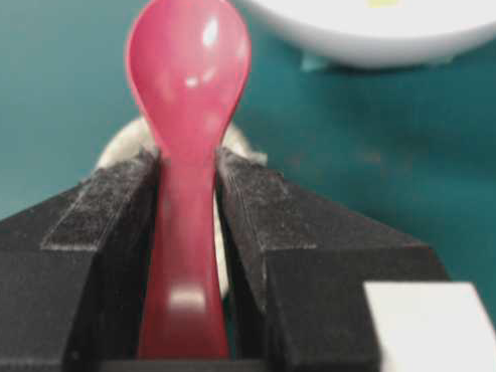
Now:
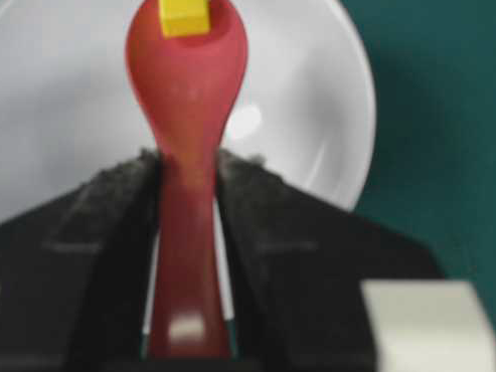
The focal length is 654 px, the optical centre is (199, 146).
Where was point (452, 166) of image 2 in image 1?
out of view
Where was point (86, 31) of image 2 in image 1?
out of view
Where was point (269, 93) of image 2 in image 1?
out of view
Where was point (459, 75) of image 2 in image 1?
out of view
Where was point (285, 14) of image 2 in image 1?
out of view
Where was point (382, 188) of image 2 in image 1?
out of view
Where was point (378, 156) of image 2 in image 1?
out of view
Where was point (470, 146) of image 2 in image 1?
out of view
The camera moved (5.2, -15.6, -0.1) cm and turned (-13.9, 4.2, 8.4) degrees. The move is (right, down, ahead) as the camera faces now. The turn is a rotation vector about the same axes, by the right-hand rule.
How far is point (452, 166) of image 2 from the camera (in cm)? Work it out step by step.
Match in image 1: out of view, so can't triangulate
Estimated depth: about 28.3 cm
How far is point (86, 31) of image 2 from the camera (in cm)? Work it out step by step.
Match in image 1: out of view, so can't triangulate
Estimated depth: about 27.3 cm
